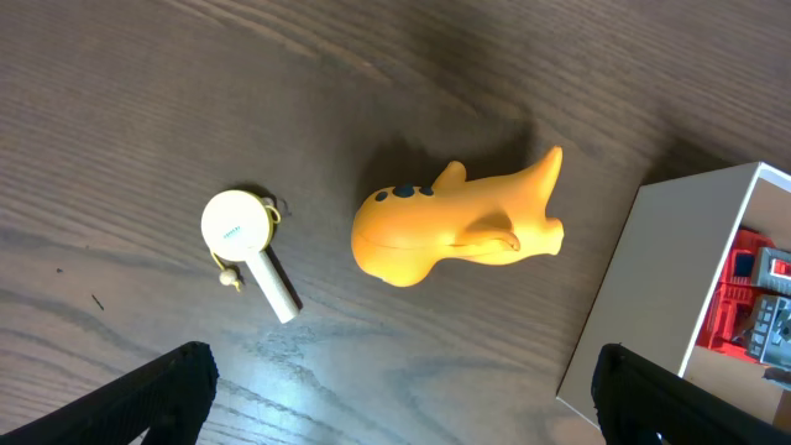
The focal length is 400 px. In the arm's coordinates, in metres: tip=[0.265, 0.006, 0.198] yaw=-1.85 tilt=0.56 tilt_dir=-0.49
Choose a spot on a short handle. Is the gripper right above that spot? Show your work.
Short handle: pixel (260, 263)
Where the gripper would land: (361, 291)
Gap right in the image ~ -0.073 m
Gap up in the image ~ 0.021 m
Image right, in the arm's axes = (cos(yaw), sin(yaw)) = (cos(-1.85), sin(-1.85)) = (-0.276, -0.961)
Image up, in the arm's axes = (-sin(yaw), cos(yaw)) = (0.961, -0.276)
Move = gap right * image right + gap up * image up = -0.073 * (-0.276, -0.961) + 0.021 * (0.961, -0.276) = (0.040, 0.064) m
Goal = tip + move = (0.265, 0.006) + (0.040, 0.064) = (0.305, 0.070) m
Length of the move = sqrt(0.040**2 + 0.064**2) = 0.075 m
Lined up (within 0.02 m)? 0.075 >= 0.02, so no
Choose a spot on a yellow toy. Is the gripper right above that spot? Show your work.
Yellow toy: pixel (476, 221)
Where the gripper would land: (361, 291)
Gap right in the image ~ 0.067 m
Gap up in the image ~ 0.048 m
Image right, in the arm's axes = (cos(yaw), sin(yaw)) = (cos(-1.85), sin(-1.85)) = (-0.276, -0.961)
Image up, in the arm's axes = (-sin(yaw), cos(yaw)) = (0.961, -0.276)
Move = gap right * image right + gap up * image up = 0.067 * (-0.276, -0.961) + 0.048 * (0.961, -0.276) = (0.028, -0.078) m
Goal = tip + move = (0.265, 0.006) + (0.028, -0.078) = (0.293, -0.072) m
Length of the move = sqrt(0.028**2 + (-0.078)**2) = 0.083 m
Lined up (within 0.02 m)? 0.083 >= 0.02, so no
